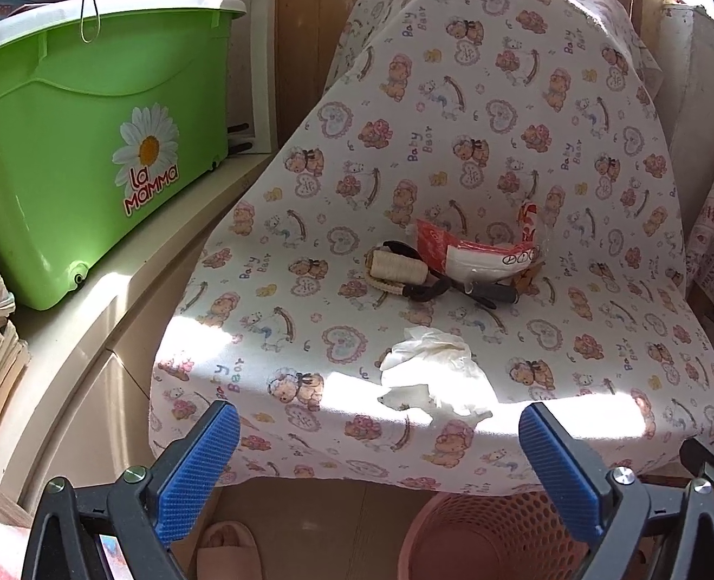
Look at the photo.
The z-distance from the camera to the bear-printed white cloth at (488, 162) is 307 mm.
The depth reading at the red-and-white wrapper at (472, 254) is 258 mm.
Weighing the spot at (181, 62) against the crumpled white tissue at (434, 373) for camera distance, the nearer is the crumpled white tissue at (434, 373).
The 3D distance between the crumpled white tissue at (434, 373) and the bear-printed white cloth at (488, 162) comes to 230 mm.
